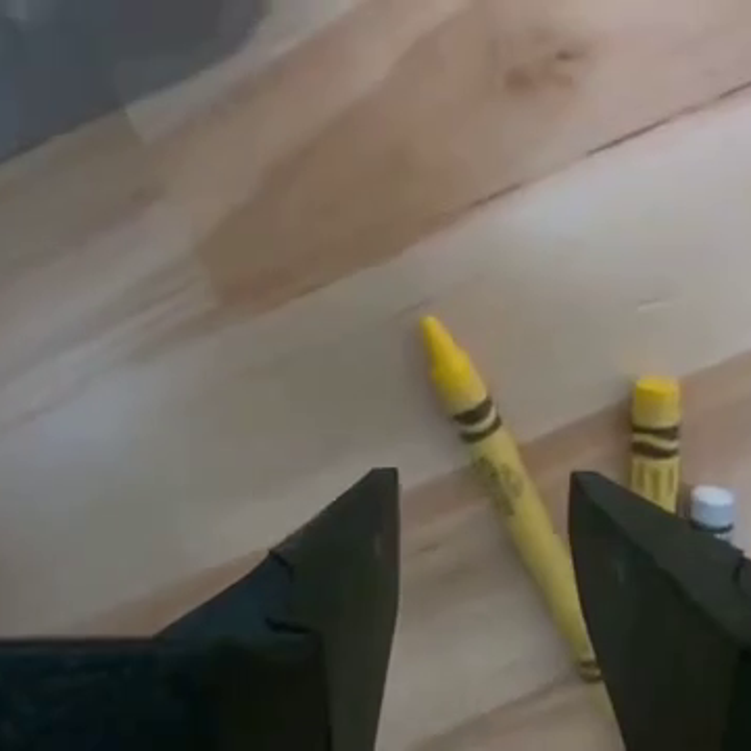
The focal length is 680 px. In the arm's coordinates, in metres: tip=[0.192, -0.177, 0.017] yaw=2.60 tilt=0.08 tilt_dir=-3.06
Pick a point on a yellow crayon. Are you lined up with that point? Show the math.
Yellow crayon: pixel (457, 382)
Going straight down, the gripper lands at: (470, 445)
Gap right in the image ~ -0.002 m
Gap up in the image ~ 0.014 m
Image right, in the arm's axes = (cos(yaw), sin(yaw)) = (cos(2.60), sin(2.60)) = (-0.857, 0.516)
Image up, in the arm's axes = (-sin(yaw), cos(yaw)) = (-0.516, -0.857)
Move = gap right * image right + gap up * image up = -0.002 * (-0.857, 0.516) + 0.014 * (-0.516, -0.857) = (-0.006, -0.013) m
Goal = tip + move = (0.192, -0.177) + (-0.006, -0.013) = (0.186, -0.190) m
Distance to move = sqrt((-0.006)**2 + (-0.013)**2) = 0.014 m
Lined up (within 0.02 m)? 0.014 < 0.02, so yes
